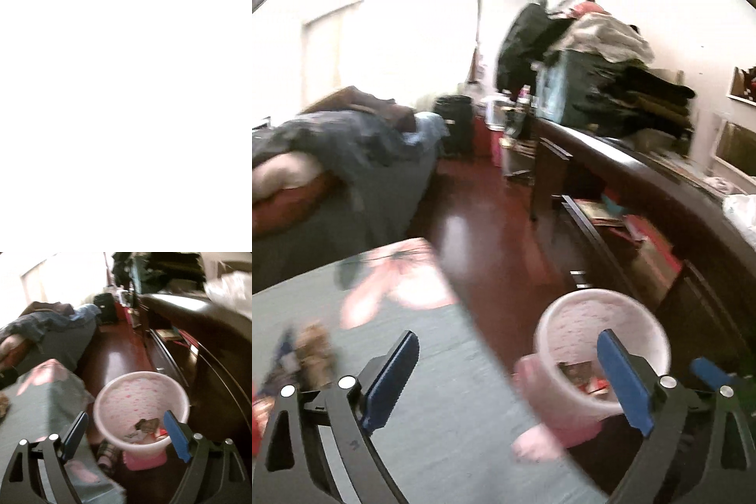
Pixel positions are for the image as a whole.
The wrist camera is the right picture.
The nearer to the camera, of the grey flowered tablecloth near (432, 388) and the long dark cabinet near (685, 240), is the grey flowered tablecloth.
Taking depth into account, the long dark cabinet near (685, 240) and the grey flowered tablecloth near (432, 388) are 42 cm apart.
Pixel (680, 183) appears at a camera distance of 34 cm.
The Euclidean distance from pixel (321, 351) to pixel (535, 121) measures 135 cm.
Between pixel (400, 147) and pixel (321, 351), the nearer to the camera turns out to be pixel (321, 351).
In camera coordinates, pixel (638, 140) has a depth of 51 cm.
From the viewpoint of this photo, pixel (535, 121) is 117 cm away.
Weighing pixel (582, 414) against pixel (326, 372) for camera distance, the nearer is pixel (326, 372).
